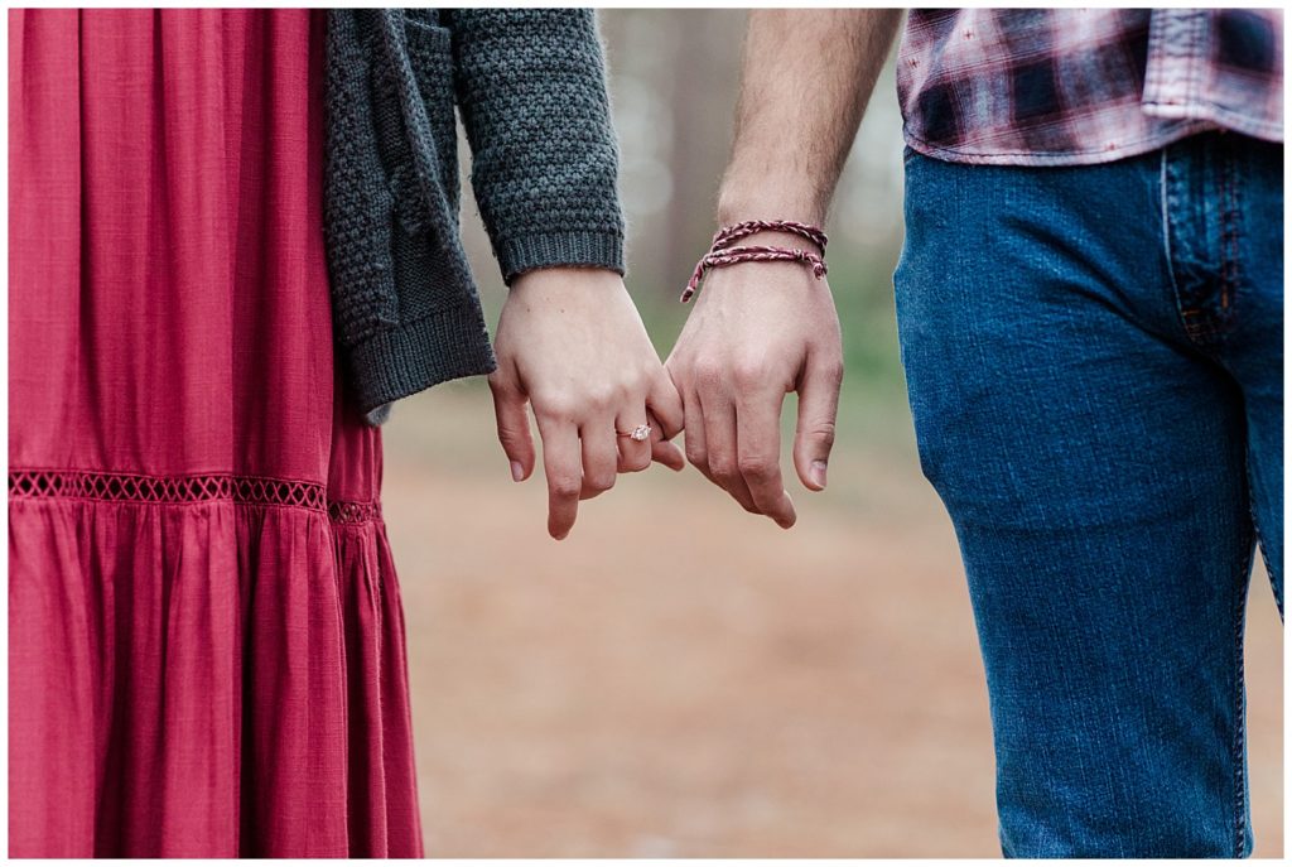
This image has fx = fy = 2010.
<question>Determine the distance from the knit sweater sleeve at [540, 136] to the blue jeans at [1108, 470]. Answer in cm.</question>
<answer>Looks like 41.4 cm.</answer>
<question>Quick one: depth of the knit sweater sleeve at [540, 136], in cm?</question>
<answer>Estimated at 127.9 cm.</answer>
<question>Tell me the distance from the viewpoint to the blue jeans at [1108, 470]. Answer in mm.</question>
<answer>Maybe 1145 mm.</answer>
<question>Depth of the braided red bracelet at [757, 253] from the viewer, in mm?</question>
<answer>Estimated at 1285 mm.</answer>
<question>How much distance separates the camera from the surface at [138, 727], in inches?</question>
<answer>Its depth is about 46.2 in.</answer>
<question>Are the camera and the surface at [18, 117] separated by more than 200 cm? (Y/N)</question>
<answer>N.</answer>
